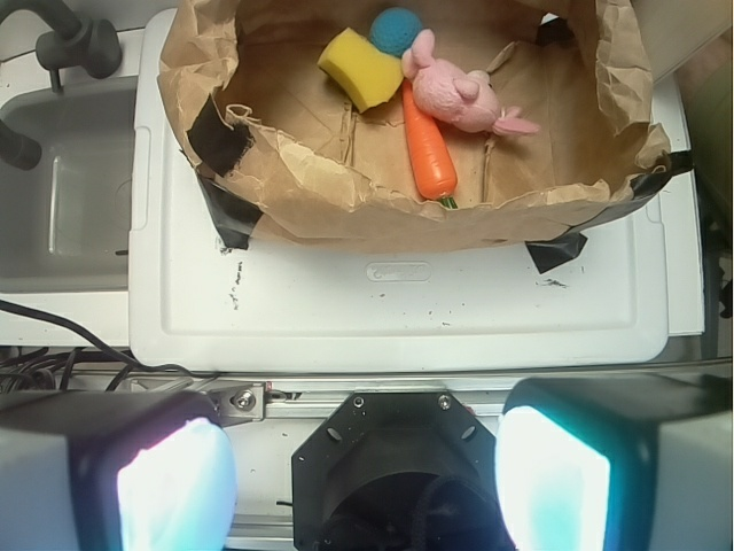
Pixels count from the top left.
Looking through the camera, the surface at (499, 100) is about 27.8 centimeters away.
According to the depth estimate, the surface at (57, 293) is 30.0 centimeters from the camera.
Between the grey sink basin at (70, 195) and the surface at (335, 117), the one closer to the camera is the surface at (335, 117).
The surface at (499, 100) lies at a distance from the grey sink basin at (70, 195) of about 38.6 centimeters.
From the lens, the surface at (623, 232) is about 27.6 centimeters away.
